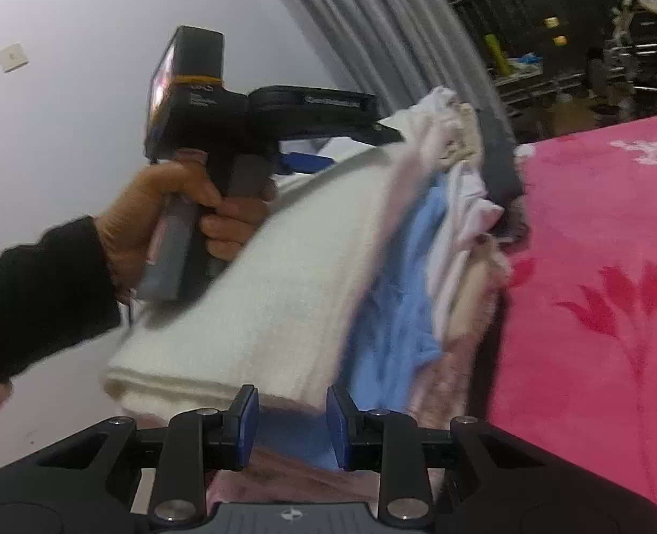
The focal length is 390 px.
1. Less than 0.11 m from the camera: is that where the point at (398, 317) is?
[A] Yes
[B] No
B
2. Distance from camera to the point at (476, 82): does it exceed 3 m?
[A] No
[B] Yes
A
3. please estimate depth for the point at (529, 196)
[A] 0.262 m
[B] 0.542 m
B
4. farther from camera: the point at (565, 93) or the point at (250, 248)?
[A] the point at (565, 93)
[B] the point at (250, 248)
A
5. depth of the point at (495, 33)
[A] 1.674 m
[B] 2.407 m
B
